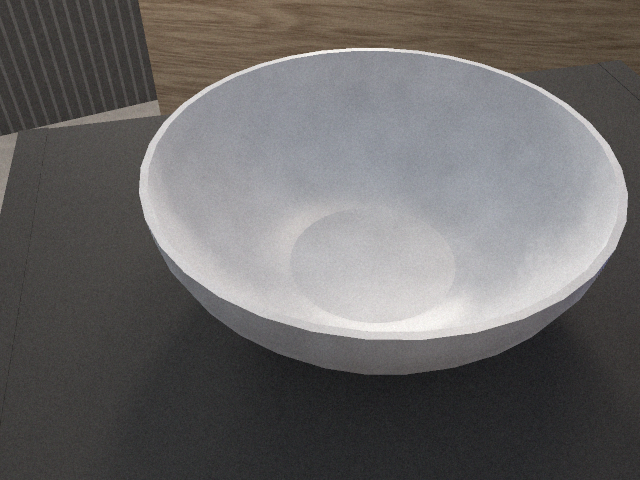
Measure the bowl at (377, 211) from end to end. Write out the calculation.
Physical span ≈ 16.6 cm
Opposite edges: (143, 211), (626, 211)
Apparent span = 626 - 143 = 483 px
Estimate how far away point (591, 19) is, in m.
0.79
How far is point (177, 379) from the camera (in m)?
0.25
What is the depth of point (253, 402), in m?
0.24
